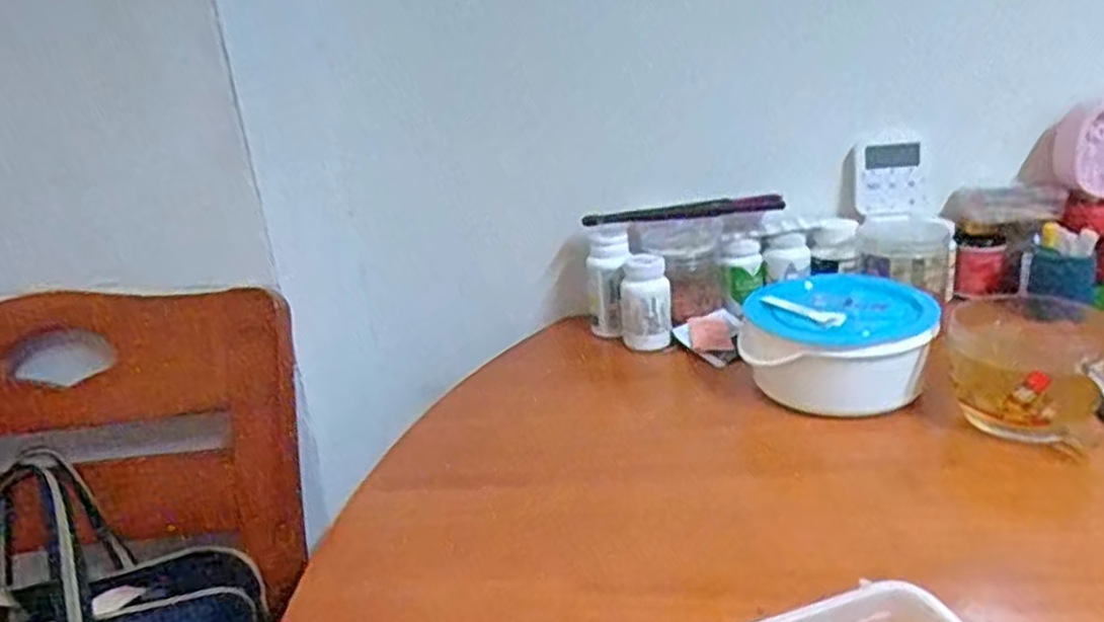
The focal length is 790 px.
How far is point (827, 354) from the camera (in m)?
0.631
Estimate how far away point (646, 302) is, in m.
0.777
